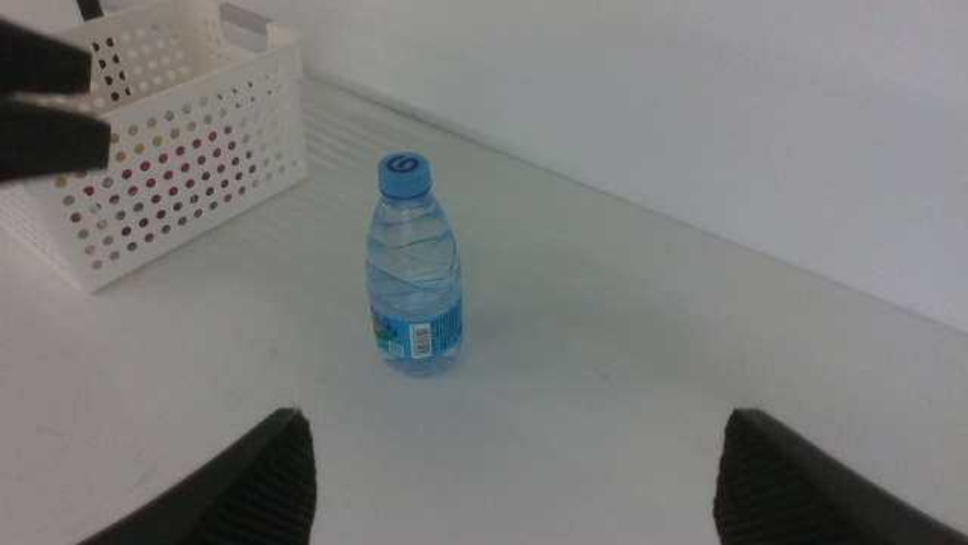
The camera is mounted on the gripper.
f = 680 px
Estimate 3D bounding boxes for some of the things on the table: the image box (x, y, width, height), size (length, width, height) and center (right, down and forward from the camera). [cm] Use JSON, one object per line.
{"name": "clear plastic water bottle", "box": [366, 153, 97, 222], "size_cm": [4.9, 4.4, 17.3], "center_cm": [-4.5, 1.2, 45.2]}

